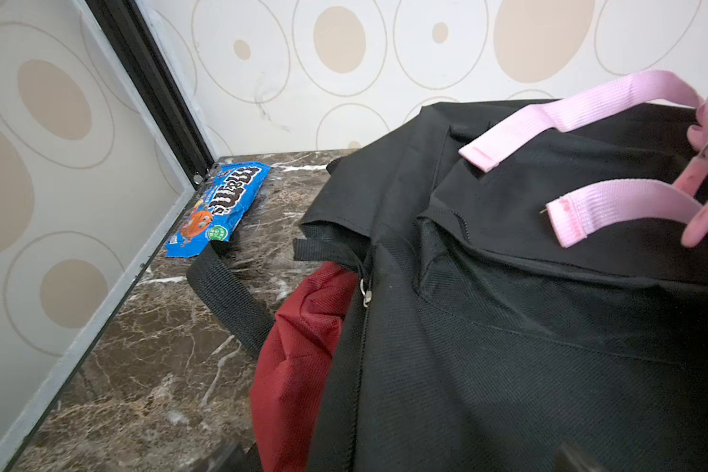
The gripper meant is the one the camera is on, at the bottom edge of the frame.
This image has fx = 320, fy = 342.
if the hand moves 10 cm straight ahead, does it still fall short of the blue candy packet
Reply YES or NO. -> YES.
Are the gripper fingertips closer than 10 cm to the black bag located at (515, 345)? Reply YES or NO. -> YES.
From the wrist cam's point of view, where is the blue candy packet relative to the gripper's aim, horizontally and vertically? Roughly is fine. -> 17 cm to the left and 0 cm up.
